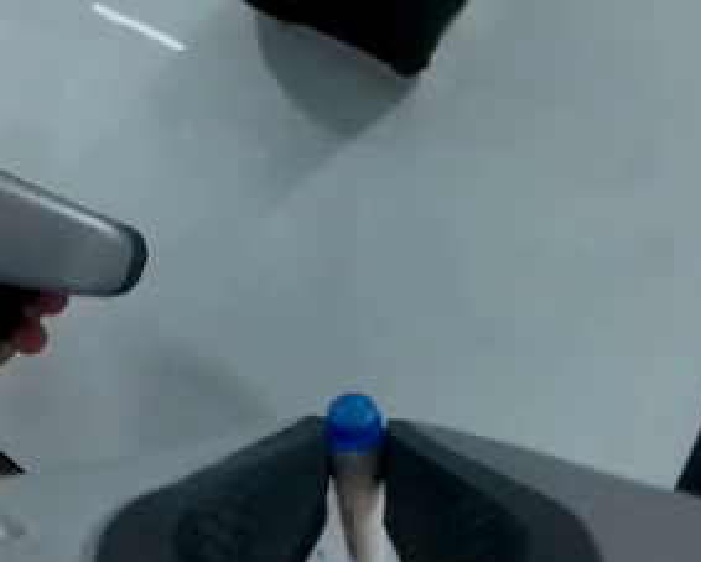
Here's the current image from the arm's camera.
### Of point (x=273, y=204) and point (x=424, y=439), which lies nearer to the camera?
point (x=424, y=439)

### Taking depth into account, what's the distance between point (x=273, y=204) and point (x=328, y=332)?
73mm

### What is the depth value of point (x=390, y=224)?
180mm

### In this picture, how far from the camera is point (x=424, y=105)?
169mm

